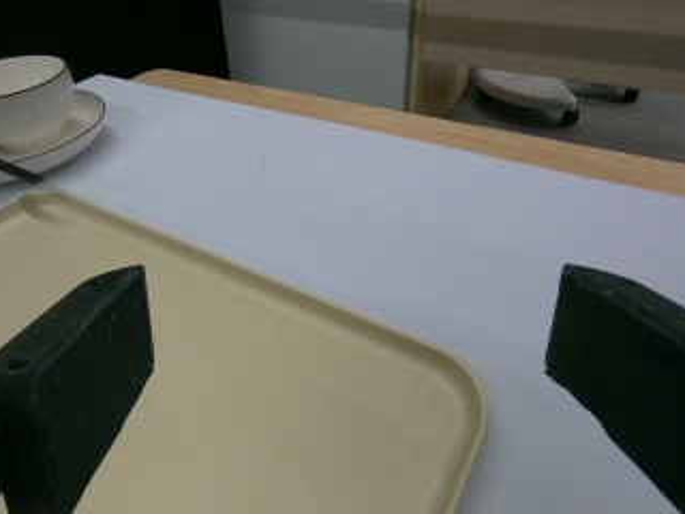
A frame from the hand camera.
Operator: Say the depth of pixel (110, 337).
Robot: Close to 74 millimetres.
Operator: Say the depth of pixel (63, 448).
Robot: Close to 61 millimetres.
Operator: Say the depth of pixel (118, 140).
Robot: Close to 451 millimetres.
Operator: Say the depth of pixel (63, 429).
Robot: Close to 62 millimetres.
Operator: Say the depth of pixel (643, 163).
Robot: Close to 416 millimetres.
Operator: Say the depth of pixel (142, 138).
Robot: Close to 452 millimetres.
